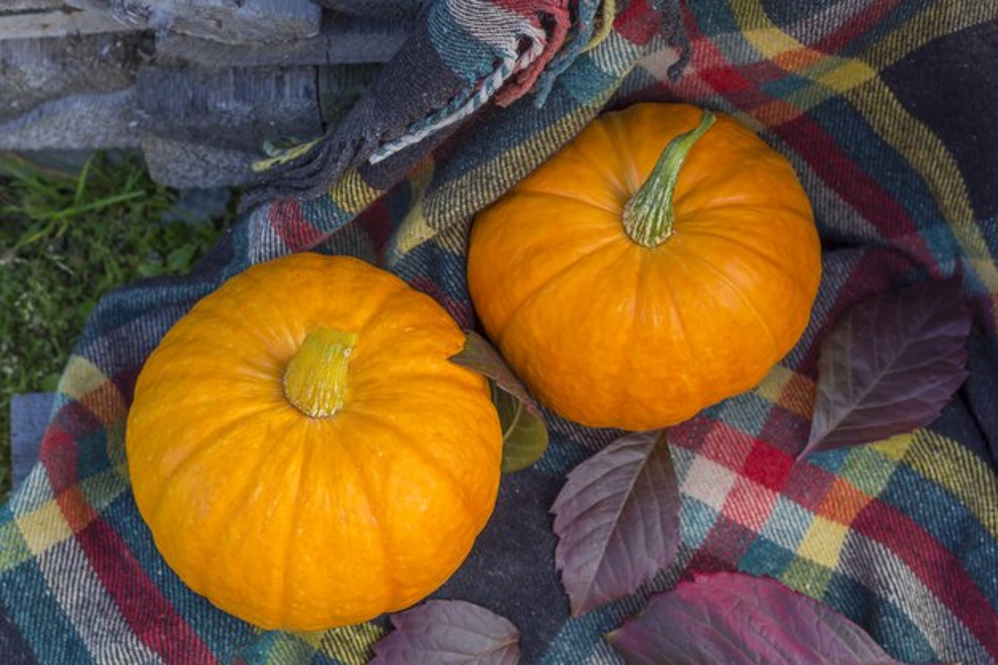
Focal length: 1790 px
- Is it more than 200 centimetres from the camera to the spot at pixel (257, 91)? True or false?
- False
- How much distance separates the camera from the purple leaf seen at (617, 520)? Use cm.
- 101 centimetres
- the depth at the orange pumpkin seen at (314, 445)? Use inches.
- 36 inches
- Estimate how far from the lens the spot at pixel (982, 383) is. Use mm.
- 1046 millimetres
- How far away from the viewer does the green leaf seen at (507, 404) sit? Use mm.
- 1008 millimetres
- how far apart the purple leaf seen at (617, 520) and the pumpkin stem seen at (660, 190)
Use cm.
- 20 centimetres
